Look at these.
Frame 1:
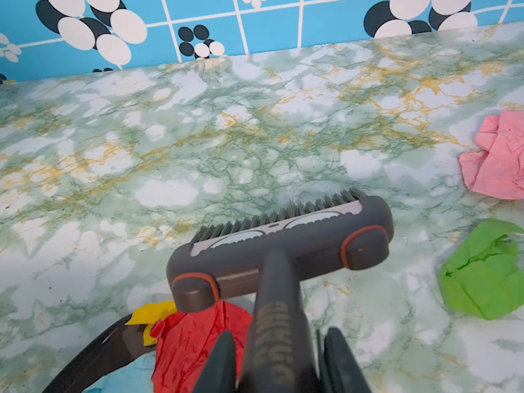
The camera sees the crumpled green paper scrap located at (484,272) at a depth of 28.7 centimetres.
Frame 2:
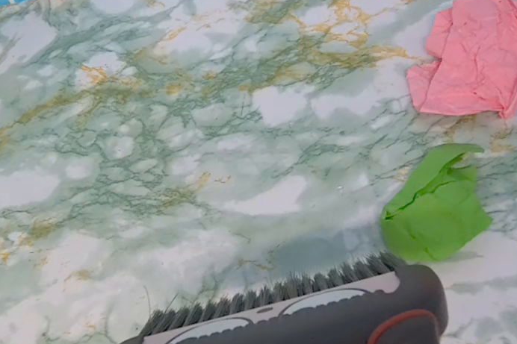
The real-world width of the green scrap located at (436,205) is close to 6.2 centimetres.
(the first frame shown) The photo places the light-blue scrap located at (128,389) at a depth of 7.0 centimetres.
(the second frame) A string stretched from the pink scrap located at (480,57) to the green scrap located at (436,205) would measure 12.3 centimetres.
